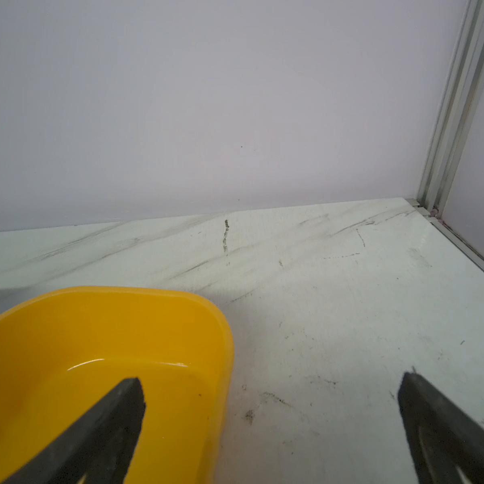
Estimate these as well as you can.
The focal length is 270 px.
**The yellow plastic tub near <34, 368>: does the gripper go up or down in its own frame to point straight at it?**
down

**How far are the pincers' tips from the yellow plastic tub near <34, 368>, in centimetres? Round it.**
19 centimetres

